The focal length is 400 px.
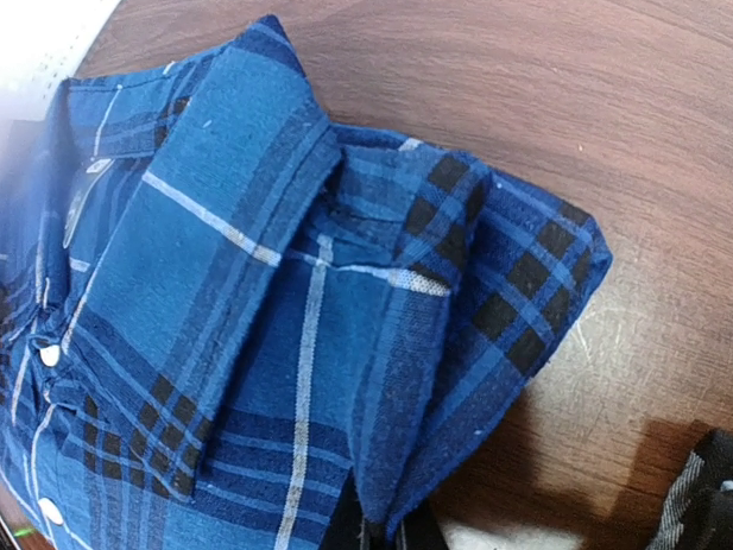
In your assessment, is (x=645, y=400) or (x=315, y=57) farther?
(x=315, y=57)

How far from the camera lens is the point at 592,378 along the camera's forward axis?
0.10 m

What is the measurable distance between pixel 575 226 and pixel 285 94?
0.241 ft

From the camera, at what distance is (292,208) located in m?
0.09

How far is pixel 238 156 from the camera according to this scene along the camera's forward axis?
8.9cm

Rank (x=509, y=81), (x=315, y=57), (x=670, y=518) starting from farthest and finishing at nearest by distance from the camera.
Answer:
(x=315, y=57), (x=509, y=81), (x=670, y=518)

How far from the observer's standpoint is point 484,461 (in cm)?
10.3

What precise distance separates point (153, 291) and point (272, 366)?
0.04 metres

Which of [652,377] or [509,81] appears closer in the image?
[652,377]

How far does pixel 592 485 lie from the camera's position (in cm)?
9.0

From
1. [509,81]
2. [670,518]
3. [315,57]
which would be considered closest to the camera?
[670,518]

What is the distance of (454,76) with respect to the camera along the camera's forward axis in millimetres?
119

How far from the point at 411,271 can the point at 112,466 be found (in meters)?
0.11

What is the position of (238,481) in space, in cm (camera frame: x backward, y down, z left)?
(-9.0, 5.2, 3.3)

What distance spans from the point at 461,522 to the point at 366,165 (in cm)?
10.3

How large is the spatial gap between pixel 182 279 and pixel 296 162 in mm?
39

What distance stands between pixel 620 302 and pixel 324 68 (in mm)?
128

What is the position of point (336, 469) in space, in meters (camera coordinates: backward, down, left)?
(-0.086, 0.045, 0.007)

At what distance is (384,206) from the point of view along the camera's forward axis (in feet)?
0.28

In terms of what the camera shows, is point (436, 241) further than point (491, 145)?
No

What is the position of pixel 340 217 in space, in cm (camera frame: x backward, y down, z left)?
(-9.0, -1.3, 0.6)

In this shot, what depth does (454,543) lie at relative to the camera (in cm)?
10.2

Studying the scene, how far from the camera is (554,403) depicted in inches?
3.85
